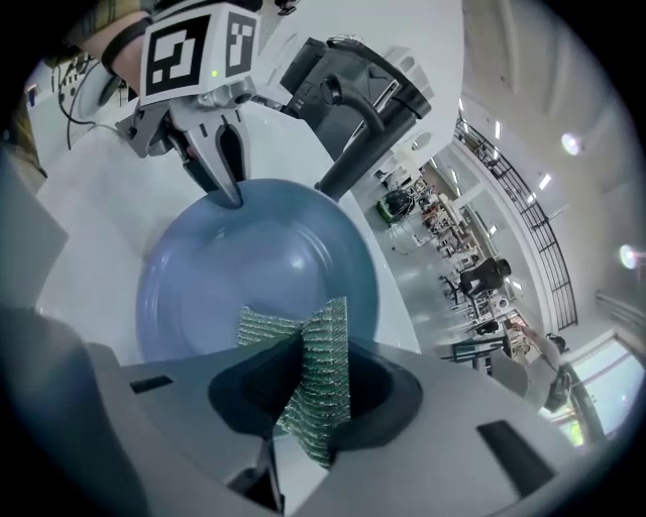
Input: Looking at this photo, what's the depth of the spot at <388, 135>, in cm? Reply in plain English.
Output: Around 13.2 cm.
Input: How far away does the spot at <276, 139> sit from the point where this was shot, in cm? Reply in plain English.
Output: 24.4 cm from the camera.
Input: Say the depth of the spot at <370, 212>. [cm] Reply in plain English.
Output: Around 160.0 cm.
